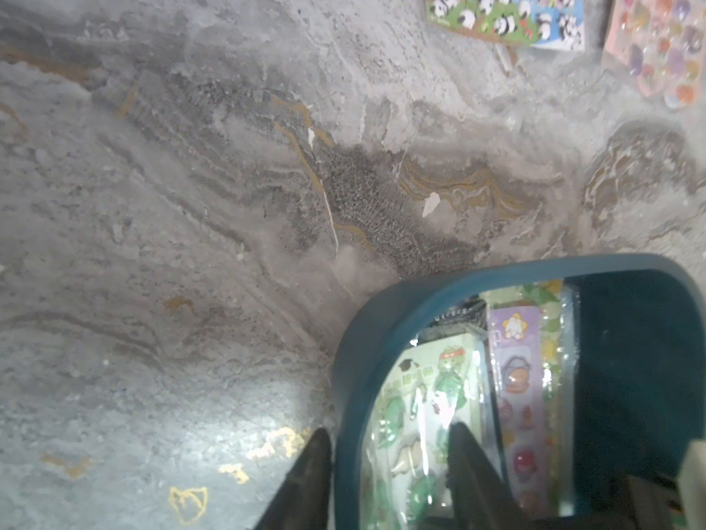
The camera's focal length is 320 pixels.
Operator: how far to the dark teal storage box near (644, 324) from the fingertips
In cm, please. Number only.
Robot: 14.5
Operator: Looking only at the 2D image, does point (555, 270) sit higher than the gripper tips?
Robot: yes
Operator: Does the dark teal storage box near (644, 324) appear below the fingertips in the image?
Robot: no
